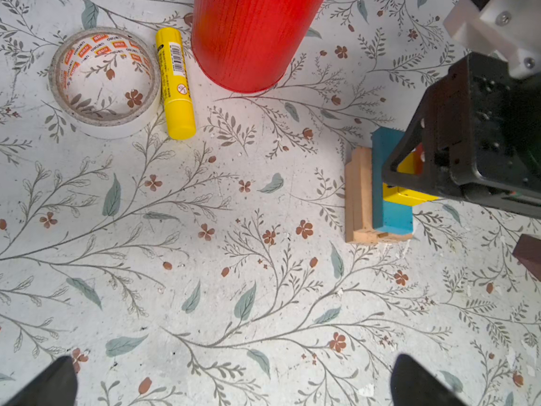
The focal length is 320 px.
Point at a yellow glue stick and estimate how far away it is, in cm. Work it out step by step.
Position in the image: (174, 82)
Edges: (165, 28), (183, 139)
Span in the image = sqrt((183 - 165)^2 + (139 - 28)^2) = 112 px
True span: about 10.1 cm
Depth = focal length * true span / span in the image = 320 * 10.1 / 112 = 28.9 cm
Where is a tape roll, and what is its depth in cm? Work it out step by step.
Position in the image: (105, 80)
Edges: (103, 28), (103, 138)
Span in the image = 138 - 28 = 110 px
True span: about 9.4 cm
Depth = focal length * true span / span in the image = 320 * 9.4 / 110 = 27.3 cm
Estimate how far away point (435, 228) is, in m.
0.331
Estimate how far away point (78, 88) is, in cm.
29.2
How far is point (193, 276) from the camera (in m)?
0.271
